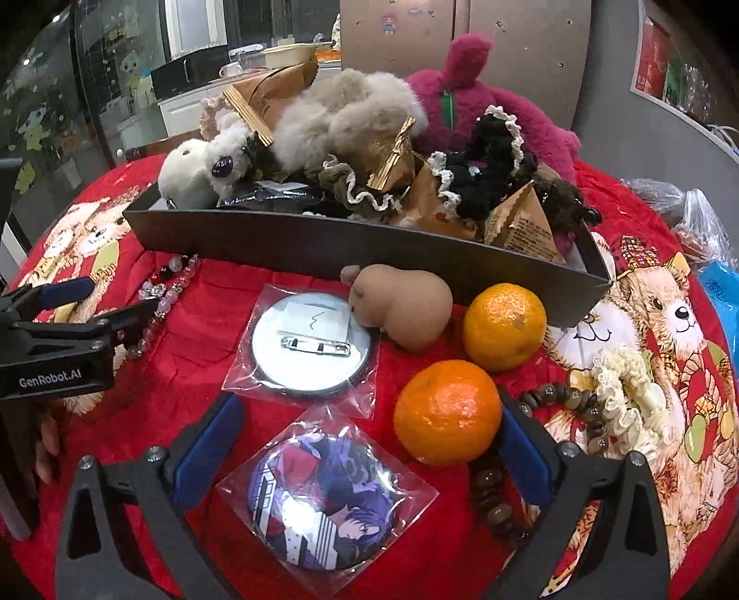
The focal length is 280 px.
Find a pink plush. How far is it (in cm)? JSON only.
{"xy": [466, 83], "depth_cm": 14.1}
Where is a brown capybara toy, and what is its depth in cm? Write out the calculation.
Position in the image: (401, 305)
Endpoints: (341, 272), (447, 325)
Size in pixels = √((447 - 341)² + (325 - 272)²) = 119 px
Actual size ≈ 4.9 cm
Depth = focal length · actual size / size in pixels = 280 · 4.9 / 119 = 11.5 cm
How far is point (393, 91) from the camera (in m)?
0.133
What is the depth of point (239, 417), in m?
0.101
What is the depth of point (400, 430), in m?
0.086
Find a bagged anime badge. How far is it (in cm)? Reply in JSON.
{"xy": [323, 499], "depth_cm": 8.4}
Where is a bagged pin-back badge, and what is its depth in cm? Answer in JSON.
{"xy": [309, 346], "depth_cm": 12.2}
